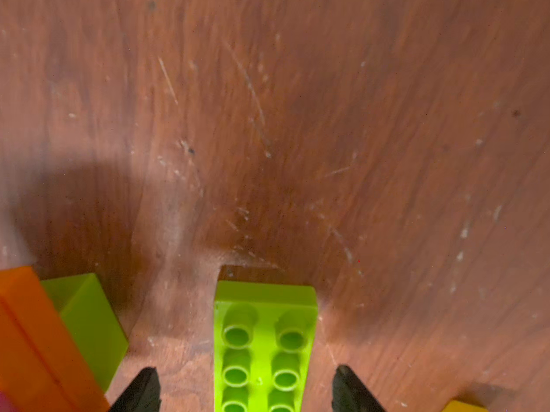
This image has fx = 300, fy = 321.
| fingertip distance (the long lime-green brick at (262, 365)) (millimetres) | 7 |
